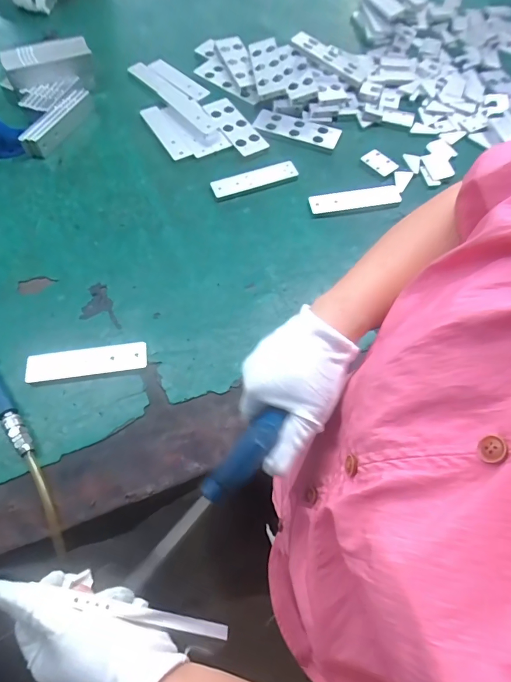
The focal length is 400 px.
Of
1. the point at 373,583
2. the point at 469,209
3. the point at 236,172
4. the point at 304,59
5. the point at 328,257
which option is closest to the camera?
the point at 373,583

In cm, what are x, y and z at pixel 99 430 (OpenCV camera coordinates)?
(-19.8, 11.3, 50.8)

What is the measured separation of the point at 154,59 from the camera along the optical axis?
2.656 ft

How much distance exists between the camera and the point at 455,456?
19.1 cm

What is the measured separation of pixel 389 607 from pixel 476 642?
0.120 ft

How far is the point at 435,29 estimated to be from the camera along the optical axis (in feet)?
2.712

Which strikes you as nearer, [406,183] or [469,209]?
[469,209]

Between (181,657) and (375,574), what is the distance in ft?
0.619

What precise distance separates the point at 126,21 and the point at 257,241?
2.246 ft

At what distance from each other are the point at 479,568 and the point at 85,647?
0.249 metres

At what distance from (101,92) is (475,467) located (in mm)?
910

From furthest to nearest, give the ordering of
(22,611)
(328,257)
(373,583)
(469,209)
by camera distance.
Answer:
1. (328,257)
2. (469,209)
3. (22,611)
4. (373,583)

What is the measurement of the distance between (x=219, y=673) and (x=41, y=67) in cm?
92.8

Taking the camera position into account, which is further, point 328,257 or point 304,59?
point 304,59

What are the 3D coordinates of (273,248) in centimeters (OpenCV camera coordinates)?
(2.9, -14.8, 64.2)

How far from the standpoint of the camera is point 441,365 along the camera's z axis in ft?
0.676

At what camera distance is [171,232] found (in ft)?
2.109

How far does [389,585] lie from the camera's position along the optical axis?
18.4 centimetres

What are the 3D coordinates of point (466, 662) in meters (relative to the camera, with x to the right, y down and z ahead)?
(0.081, 0.124, 0.154)

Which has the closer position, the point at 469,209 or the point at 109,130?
the point at 469,209

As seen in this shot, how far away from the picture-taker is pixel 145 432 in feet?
1.663

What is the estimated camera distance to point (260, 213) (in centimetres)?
67.2

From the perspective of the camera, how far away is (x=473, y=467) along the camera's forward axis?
7.22 inches
